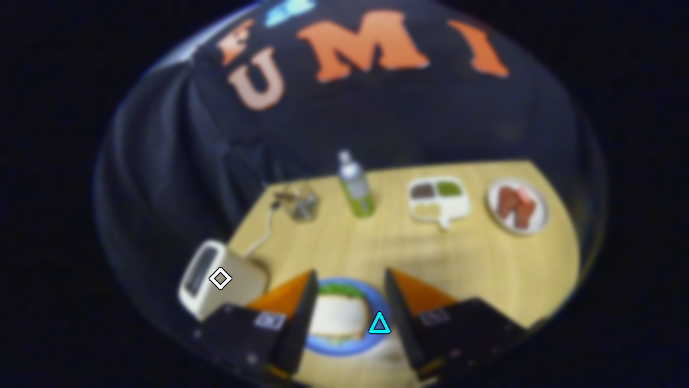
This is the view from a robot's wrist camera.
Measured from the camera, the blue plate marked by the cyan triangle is 0.233 m away.
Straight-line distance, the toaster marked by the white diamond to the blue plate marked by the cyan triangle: 0.312 m.
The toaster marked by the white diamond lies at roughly 0.243 m from the camera.
